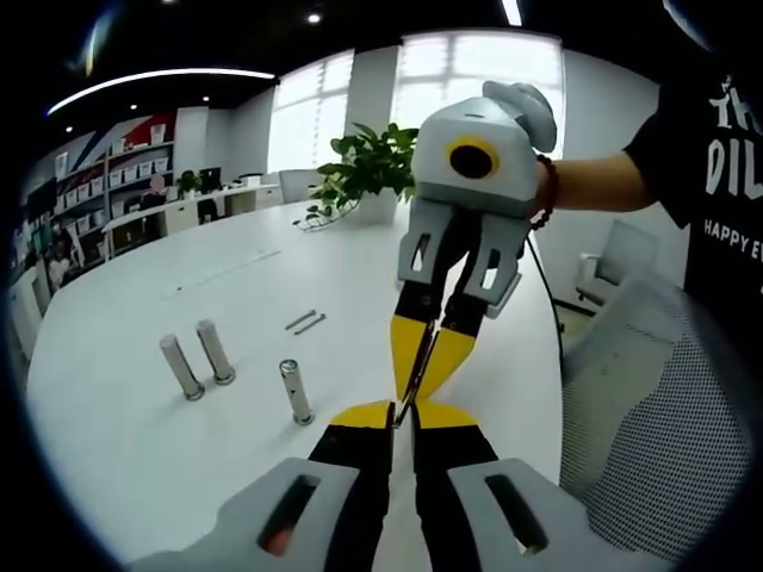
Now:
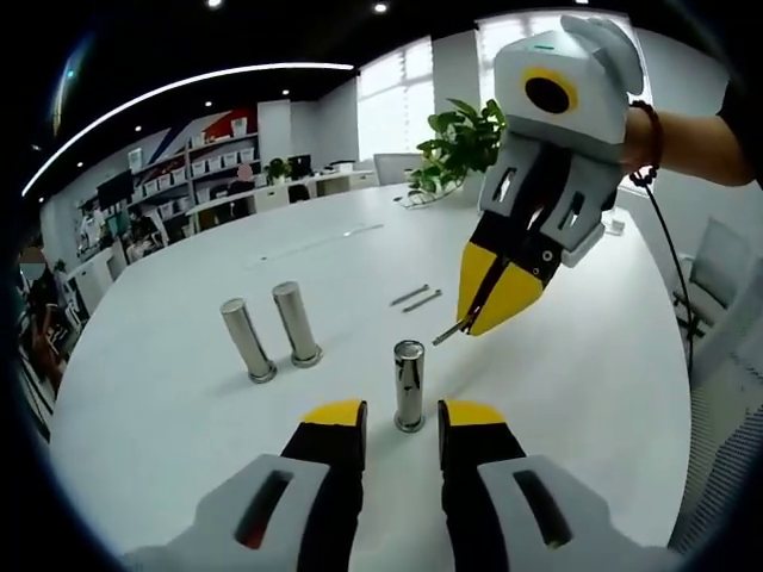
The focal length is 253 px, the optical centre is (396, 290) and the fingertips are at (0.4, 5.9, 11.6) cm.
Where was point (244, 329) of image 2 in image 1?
[179, 359]
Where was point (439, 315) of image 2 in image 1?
[323, 338]
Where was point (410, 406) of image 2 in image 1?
[300, 405]
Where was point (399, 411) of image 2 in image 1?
[293, 409]
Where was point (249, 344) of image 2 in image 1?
[183, 371]
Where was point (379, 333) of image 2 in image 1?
[277, 353]
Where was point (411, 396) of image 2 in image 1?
[297, 398]
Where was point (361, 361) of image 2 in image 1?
[265, 376]
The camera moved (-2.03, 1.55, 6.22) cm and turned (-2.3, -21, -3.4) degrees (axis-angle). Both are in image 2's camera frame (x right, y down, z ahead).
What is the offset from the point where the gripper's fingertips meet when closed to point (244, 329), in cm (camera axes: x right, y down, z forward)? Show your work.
Same point in image 1: (179, 359)
Lens distortion: too large to triangulate
Depth ≈ 14.8 cm
Right of the camera ≈ -10.3 cm
Down from the camera ≈ 2.7 cm
From the fingertips = (right, down, depth) - fingertips = (-10.3, 2.7, 14.8) - (0.4, 5.9, 11.6) = (-10.7, -3.2, 3.2) cm
If I closed now, would that point be between the fingertips? no
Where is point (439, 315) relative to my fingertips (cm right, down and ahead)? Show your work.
Same point in image 1: (323, 338)
Lens distortion: too large to triangulate
Depth ≈ 23.9 cm
Right of the camera = (x - centre x) × depth / focal length = (439 - 396) × 23.9 / 253 = 4.1 cm
Down from the camera = (y - centre y) × depth / focal length = (315 - 290) × 23.9 / 253 = 2.4 cm
From the fingertips = (right, down, depth) - fingertips = (4.1, 2.4, 23.9) - (0.4, 5.9, 11.6) = (3.7, -3.5, 12.3) cm
If I closed now, would that point be between the fingertips? no
